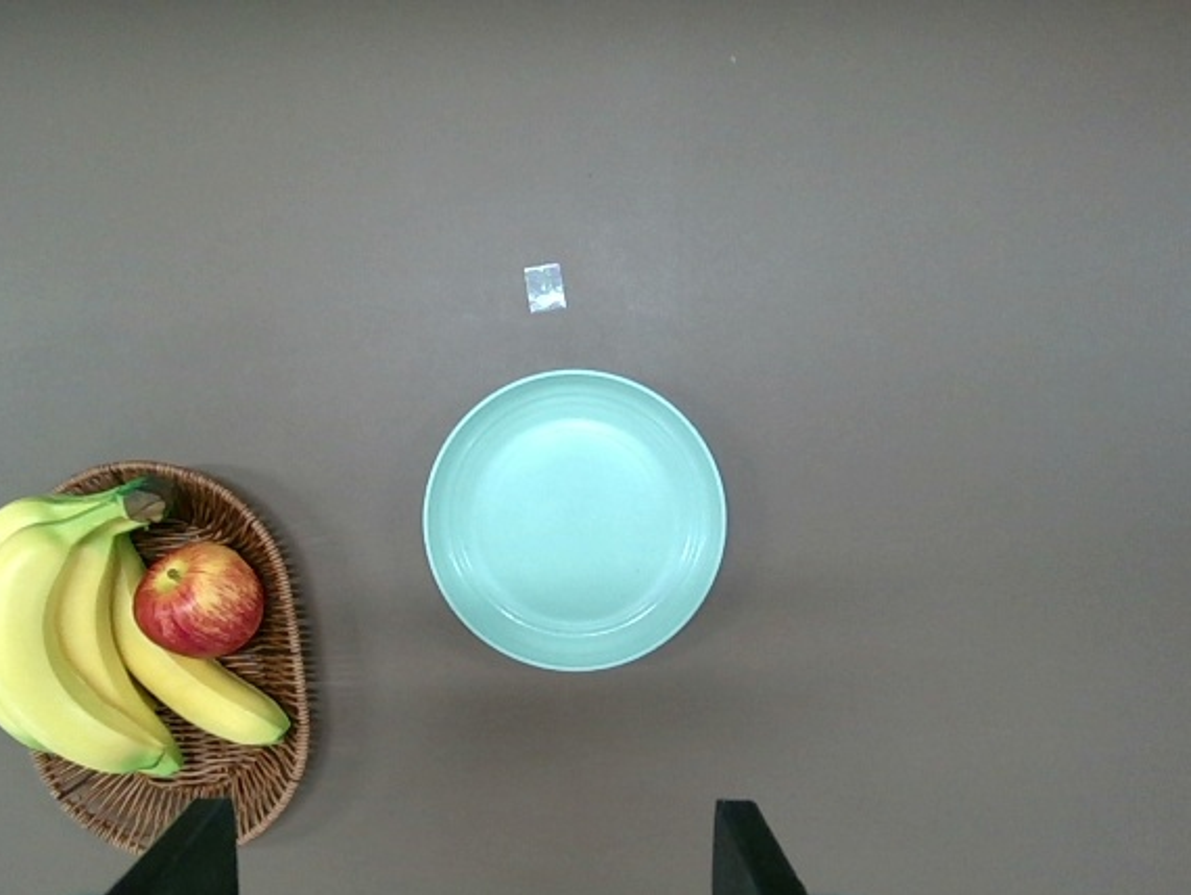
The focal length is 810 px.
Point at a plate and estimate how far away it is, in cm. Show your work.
Pixel: (575, 502)
Endpoints: (423, 520), (726, 520)
Span in pixels = 726 - 423 = 303 px
True span: about 19.7 cm
Depth = focal length * true span / span in pixels = 810 * 19.7 / 303 = 52.7 cm
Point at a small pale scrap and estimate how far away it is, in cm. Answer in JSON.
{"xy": [544, 277], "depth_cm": 53.6}
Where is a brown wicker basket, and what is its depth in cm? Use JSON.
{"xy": [126, 810], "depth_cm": 57.7}
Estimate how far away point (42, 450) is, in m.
0.573
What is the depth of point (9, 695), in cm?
46.9
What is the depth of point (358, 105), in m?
0.533
